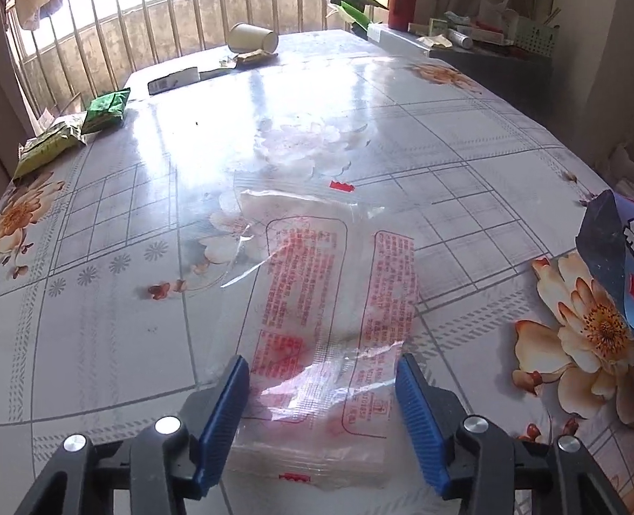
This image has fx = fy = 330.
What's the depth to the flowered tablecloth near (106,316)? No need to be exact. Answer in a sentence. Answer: From the viewpoint of this photo, the flowered tablecloth near (106,316) is 14 cm away.
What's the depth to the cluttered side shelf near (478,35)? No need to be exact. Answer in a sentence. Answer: From the viewpoint of this photo, the cluttered side shelf near (478,35) is 76 cm away.
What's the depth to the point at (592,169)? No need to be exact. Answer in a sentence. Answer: From the viewpoint of this photo, the point at (592,169) is 104 cm away.
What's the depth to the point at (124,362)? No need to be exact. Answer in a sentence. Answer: From the viewpoint of this photo, the point at (124,362) is 13 cm away.
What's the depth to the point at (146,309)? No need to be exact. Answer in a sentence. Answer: From the viewpoint of this photo, the point at (146,309) is 15 cm away.
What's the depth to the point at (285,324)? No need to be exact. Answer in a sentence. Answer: From the viewpoint of this photo, the point at (285,324) is 13 cm away.
